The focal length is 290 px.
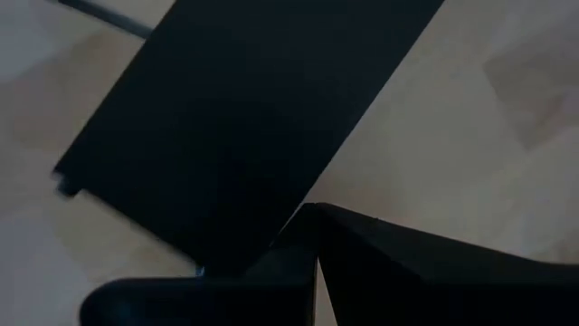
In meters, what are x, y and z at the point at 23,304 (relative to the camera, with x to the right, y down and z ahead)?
(-0.104, 0.054, 0.112)

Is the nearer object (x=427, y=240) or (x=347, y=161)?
(x=427, y=240)

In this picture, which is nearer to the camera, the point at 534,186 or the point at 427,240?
the point at 427,240

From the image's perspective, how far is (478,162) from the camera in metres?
0.125

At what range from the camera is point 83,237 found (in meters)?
0.113

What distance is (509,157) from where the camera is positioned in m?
0.128

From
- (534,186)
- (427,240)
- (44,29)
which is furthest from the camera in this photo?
(534,186)

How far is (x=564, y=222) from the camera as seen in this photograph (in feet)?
0.440

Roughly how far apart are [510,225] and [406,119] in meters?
0.068

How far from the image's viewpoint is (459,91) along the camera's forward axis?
12.3 centimetres

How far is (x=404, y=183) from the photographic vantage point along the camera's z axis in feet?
0.400

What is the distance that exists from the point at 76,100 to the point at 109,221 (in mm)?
48

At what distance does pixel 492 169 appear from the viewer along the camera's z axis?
127mm

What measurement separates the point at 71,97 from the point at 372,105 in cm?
11.8

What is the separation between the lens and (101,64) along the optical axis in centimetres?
11.1

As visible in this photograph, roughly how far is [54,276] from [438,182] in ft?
0.519

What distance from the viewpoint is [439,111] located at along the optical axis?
0.123m

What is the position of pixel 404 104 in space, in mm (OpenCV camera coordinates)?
(47, -25, 121)

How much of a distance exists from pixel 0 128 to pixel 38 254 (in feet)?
0.163

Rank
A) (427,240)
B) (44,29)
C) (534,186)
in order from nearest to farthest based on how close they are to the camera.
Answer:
1. (427,240)
2. (44,29)
3. (534,186)

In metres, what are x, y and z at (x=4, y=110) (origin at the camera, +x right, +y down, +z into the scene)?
(-0.108, -0.021, 0.109)
